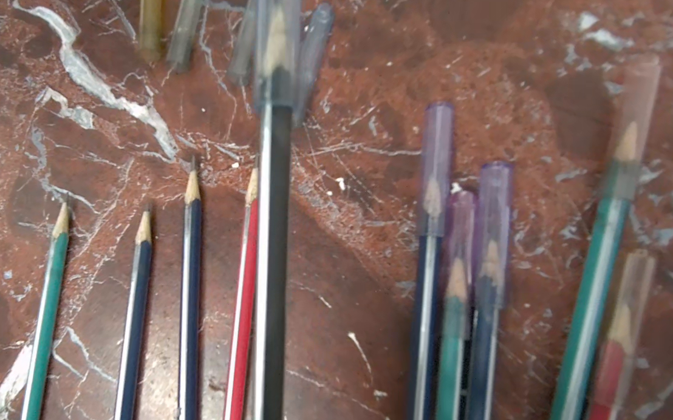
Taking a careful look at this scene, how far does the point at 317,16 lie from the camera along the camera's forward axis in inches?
6.74

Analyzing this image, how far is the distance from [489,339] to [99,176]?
0.17 metres

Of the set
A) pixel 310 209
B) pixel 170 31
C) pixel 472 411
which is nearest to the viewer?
pixel 472 411

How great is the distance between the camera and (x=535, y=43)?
0.555 ft

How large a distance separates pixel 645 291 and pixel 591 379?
30 millimetres

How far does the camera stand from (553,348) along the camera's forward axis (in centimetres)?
14.9

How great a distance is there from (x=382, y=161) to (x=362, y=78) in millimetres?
33

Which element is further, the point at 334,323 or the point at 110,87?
the point at 110,87

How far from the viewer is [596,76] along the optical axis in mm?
165

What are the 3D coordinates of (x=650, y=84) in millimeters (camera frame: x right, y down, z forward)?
(99, -37, 157)

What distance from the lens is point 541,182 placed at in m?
0.16

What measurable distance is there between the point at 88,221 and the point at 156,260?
38 mm

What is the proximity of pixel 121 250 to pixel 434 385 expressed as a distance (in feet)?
0.44

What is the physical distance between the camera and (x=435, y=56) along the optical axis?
171 millimetres

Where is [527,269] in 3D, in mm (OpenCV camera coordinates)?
(63, 20, 154)

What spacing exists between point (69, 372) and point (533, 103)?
8.18 inches

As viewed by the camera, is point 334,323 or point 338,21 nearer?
point 334,323

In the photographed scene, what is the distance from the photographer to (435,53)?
0.17m

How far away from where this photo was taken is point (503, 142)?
0.534 feet

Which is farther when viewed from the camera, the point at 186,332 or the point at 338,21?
the point at 338,21

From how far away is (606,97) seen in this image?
16.4cm

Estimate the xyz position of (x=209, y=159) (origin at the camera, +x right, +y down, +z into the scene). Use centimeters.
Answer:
(-5.5, -2.0, 16.8)

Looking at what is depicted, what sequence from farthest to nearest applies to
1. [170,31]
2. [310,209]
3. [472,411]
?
[170,31] > [310,209] > [472,411]
